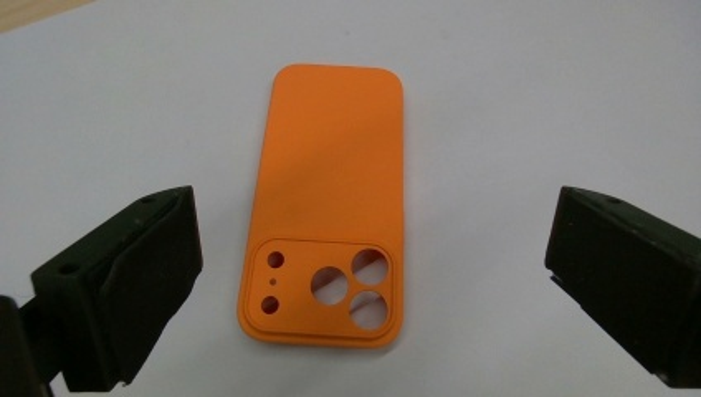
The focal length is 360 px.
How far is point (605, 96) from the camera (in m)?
0.22
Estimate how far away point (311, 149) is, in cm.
19.1
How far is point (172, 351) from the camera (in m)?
0.16
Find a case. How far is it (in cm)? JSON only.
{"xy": [331, 205], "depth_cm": 17.9}
